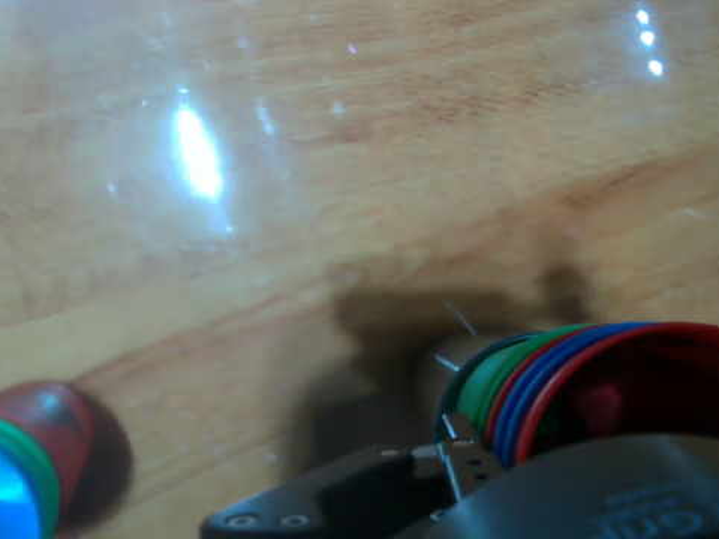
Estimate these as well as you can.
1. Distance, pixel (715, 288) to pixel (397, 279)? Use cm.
20.3 cm.
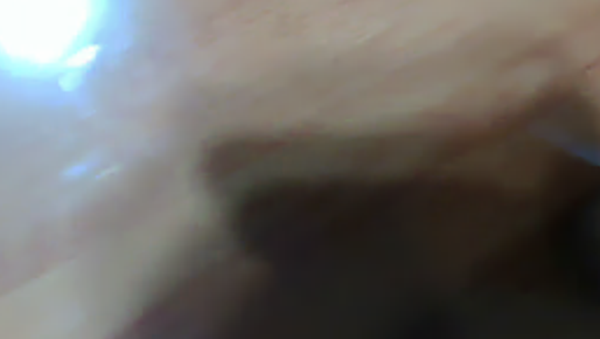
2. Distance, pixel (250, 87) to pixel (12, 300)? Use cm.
11.8 cm.
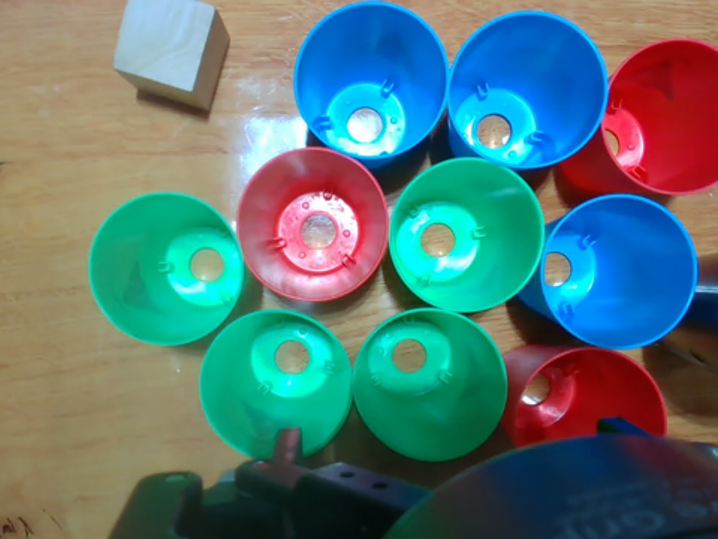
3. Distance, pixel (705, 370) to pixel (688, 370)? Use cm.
1.0 cm.
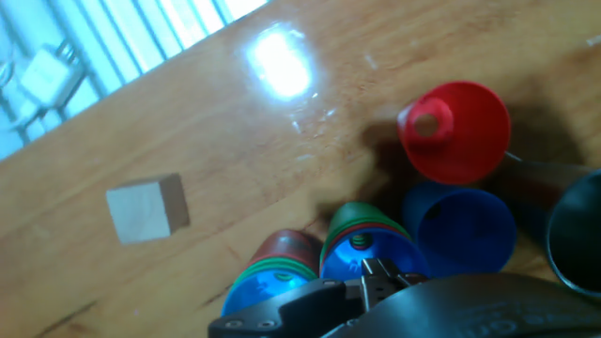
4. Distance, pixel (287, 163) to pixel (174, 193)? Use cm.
11.0 cm.
